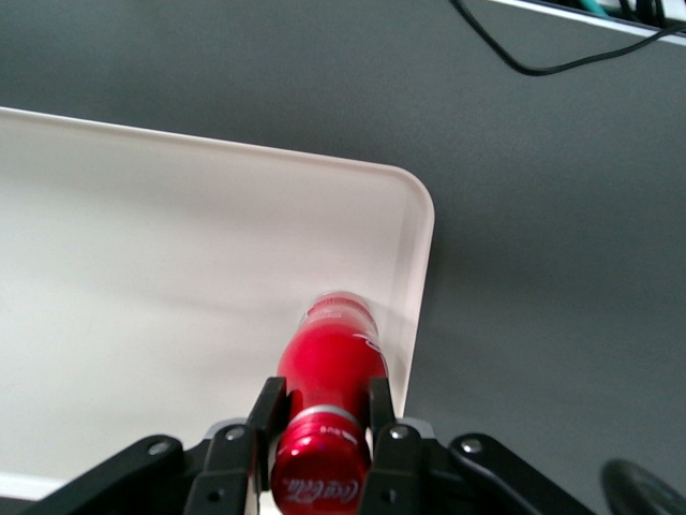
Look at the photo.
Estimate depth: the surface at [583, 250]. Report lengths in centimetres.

28.7 cm

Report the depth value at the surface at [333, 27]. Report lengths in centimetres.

27.7 cm

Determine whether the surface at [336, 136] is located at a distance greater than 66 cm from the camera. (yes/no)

no

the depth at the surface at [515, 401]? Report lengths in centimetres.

29.1 cm

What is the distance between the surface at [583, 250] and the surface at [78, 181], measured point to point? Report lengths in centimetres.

35.2 cm

